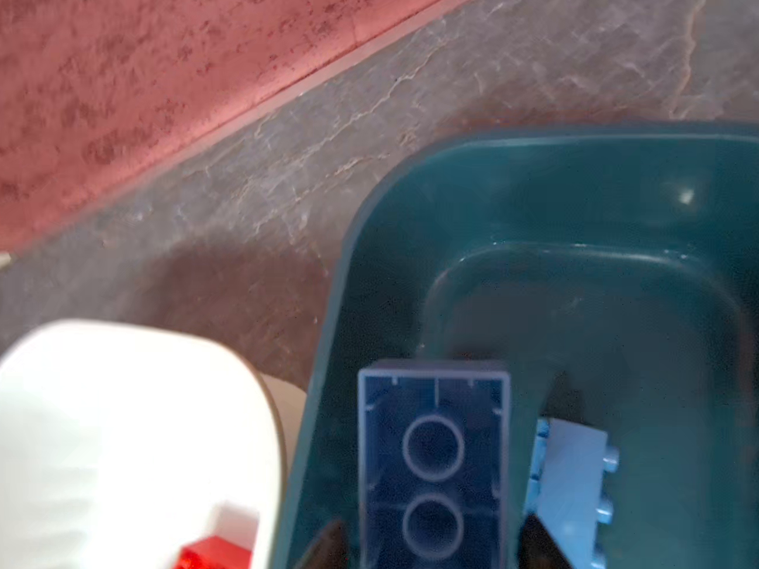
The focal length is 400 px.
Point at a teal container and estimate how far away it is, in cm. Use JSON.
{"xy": [701, 286], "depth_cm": 16.0}
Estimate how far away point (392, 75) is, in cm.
24.0
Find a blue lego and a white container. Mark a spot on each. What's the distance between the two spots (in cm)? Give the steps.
Blue lego: pixel (572, 454), depth ≈ 13.4 cm
White container: pixel (116, 454), depth ≈ 22.0 cm
Difference in the image plane ≈ 22.5 cm
Depth difference = 22.0 − 13.4 = 8.6 cm
Total distance = √(difference in the image plane² + depth difference²) = √(22.5² + 8.6²) = 24.1 cm
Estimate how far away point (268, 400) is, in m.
0.136
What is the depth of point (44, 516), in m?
0.197
